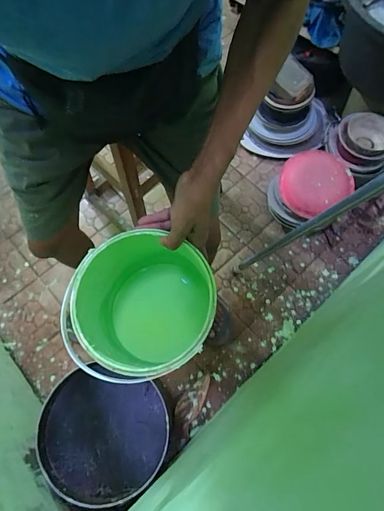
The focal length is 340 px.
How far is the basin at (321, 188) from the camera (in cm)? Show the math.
Opposite edges: (282, 202), (344, 163)
Real span ≈ 23.5 cm
Apparent span = sqrt((344 - 282)^2 + (202 - 163)^2) = 73 px
Depth = focal length * real span / apparent span = 340 * 23.5 / 73 = 109.5 cm
